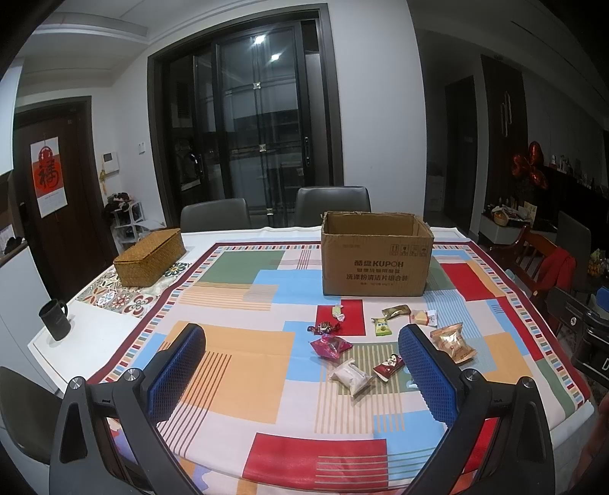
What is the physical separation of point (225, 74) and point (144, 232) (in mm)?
1537

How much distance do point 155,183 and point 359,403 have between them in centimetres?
218.6

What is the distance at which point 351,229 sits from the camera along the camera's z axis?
23.09 inches

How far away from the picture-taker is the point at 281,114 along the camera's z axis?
1456 millimetres

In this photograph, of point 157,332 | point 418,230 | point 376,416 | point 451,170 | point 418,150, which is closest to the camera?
point 376,416

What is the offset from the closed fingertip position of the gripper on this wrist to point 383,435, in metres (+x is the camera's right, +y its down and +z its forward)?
(0.108, 0.199, 0.101)

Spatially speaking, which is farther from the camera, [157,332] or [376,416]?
[157,332]

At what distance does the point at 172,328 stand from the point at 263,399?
0.27m

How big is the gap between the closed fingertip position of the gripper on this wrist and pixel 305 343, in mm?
296

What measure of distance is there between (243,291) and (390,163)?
52.66 inches

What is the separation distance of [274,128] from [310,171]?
425 mm

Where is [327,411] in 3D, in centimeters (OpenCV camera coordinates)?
(3.7, 21.5, 28.1)

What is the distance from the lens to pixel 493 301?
42.0 centimetres

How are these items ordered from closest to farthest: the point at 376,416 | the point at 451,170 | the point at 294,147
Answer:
the point at 376,416, the point at 294,147, the point at 451,170

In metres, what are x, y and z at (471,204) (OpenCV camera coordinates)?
(2.192, -0.703, 2.385)

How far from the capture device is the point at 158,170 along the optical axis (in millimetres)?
1668

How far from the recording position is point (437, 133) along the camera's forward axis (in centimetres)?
281.7

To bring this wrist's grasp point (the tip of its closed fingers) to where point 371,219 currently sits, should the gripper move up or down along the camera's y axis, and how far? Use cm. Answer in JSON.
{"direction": "up", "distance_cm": 13.5}

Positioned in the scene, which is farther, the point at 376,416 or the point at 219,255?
the point at 219,255

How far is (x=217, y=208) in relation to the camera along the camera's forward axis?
1.05 m

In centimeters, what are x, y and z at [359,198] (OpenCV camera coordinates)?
(28.6, -29.7, 110.7)

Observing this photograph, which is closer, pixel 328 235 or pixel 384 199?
pixel 328 235

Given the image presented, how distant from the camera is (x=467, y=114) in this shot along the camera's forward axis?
2.02 m

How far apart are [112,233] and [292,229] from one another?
2.01m

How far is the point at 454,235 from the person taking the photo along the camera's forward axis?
0.78 m

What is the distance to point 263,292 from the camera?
1.825 ft

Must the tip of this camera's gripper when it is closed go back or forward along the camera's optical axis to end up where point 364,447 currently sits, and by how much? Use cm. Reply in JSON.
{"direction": "forward", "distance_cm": 9.1}
